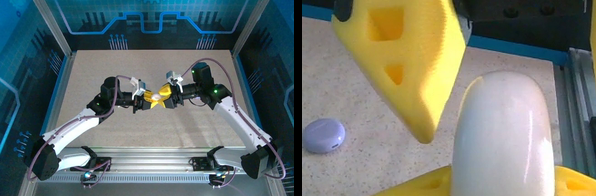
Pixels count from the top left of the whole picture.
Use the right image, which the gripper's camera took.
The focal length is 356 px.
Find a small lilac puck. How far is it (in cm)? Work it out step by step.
Location: (324, 135)
Endpoints: (323, 118), (323, 154)
Apparent span = 154 - 118 = 36 px
Actual span ≈ 4.7 cm
Distance from the camera = focal length × actual span / apparent span = 356 × 4.7 / 36 = 46.5 cm
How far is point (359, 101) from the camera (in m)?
0.525
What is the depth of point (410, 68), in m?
0.090
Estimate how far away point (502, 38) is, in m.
0.753
